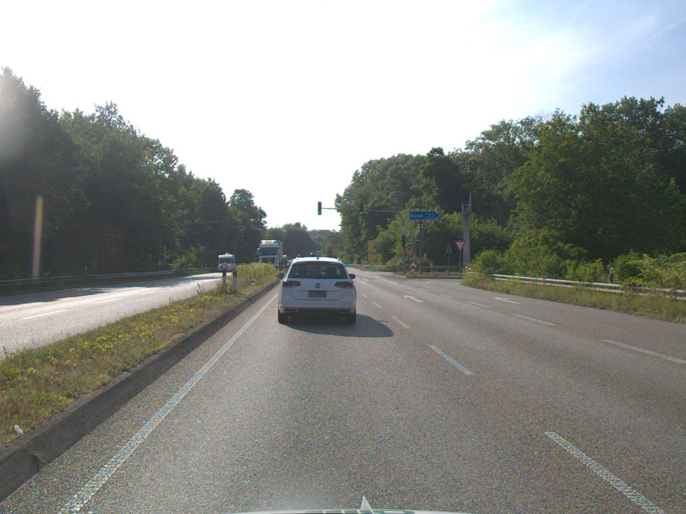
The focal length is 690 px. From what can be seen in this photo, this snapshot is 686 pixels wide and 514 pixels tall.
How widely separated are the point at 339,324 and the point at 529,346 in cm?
488

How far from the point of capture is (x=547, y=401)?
7568 mm

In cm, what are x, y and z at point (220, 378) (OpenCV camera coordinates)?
(-153, 145, 863)

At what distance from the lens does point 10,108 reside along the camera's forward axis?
40463mm

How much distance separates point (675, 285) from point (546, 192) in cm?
2610

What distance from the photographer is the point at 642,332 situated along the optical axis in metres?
15.3

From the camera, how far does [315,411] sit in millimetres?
6883

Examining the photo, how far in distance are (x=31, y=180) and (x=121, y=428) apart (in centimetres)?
3956

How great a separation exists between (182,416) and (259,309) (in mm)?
13168

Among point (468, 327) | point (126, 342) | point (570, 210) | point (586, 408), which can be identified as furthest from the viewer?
point (570, 210)

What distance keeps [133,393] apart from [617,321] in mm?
14068

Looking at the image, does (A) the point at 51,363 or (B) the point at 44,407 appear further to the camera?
(A) the point at 51,363

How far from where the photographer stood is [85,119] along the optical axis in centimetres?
6300

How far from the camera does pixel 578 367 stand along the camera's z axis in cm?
997

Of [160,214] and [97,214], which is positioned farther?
[160,214]

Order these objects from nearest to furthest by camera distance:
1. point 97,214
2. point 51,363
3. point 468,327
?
point 51,363
point 468,327
point 97,214

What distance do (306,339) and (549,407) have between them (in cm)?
624

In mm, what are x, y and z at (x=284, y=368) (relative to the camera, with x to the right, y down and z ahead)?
(-815, 1463, 9532)

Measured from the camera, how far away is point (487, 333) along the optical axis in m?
14.5

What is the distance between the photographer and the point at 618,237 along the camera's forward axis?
143 feet

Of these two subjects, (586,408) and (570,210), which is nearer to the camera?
(586,408)

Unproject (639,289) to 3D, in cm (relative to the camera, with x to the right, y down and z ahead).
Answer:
(941, 100, 2229)

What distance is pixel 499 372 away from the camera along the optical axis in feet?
30.8
